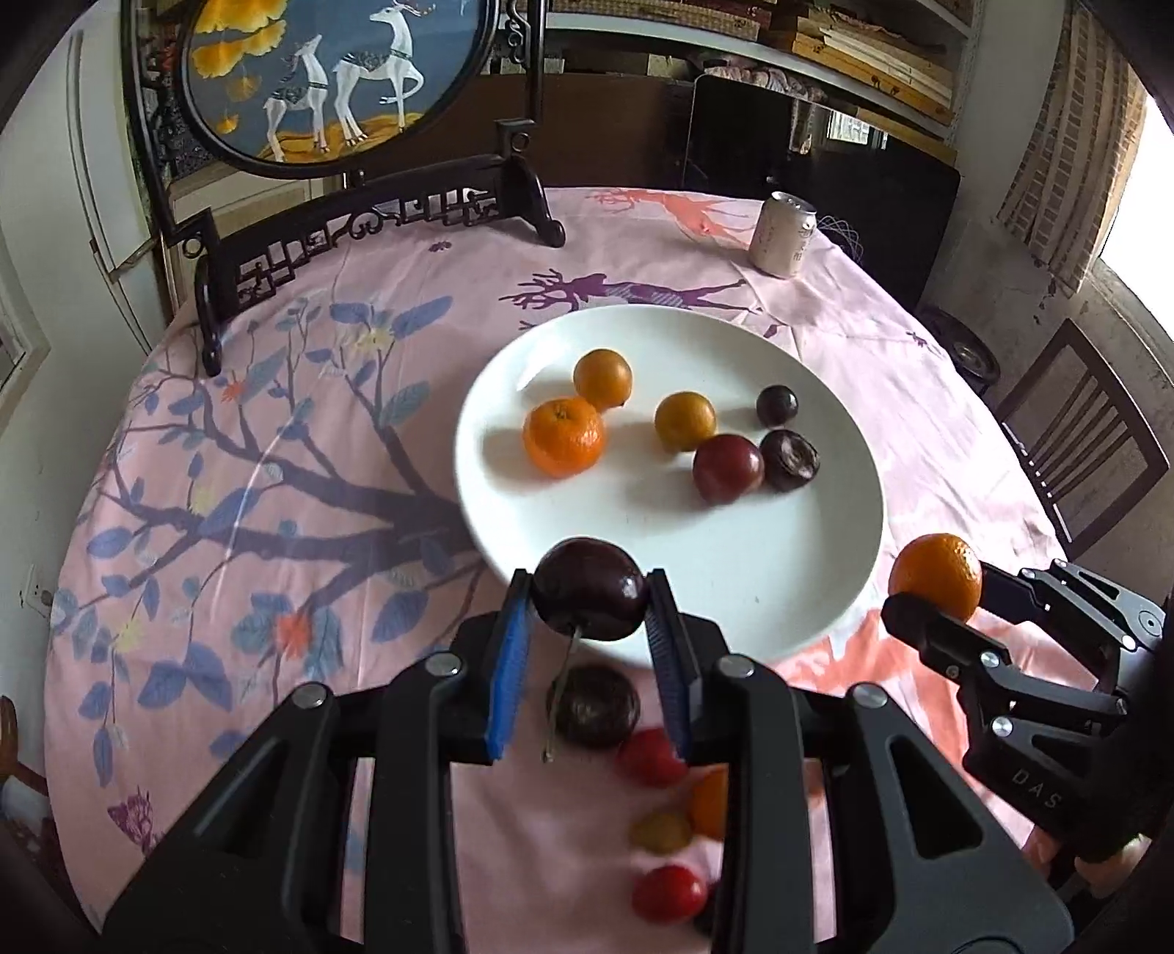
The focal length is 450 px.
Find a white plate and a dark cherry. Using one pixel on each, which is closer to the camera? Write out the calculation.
White plate: at (771, 588), depth ≈ 22.3 cm
Dark cherry: at (591, 596), depth ≈ 10.5 cm
Depths: 10.5 < 22.3
Answer: dark cherry
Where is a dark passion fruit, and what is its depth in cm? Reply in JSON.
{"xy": [595, 707], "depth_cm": 17.2}
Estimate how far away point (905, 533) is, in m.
0.254
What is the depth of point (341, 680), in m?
0.178
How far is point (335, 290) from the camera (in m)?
0.365
